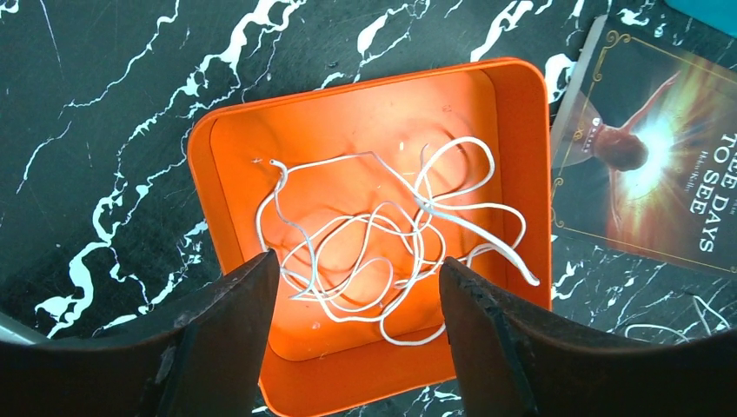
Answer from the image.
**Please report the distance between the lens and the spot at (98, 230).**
Looks like 23.0 cm.

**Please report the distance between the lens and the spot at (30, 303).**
Looks like 23.6 cm.

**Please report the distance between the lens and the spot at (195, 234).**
Looks like 24.0 cm.

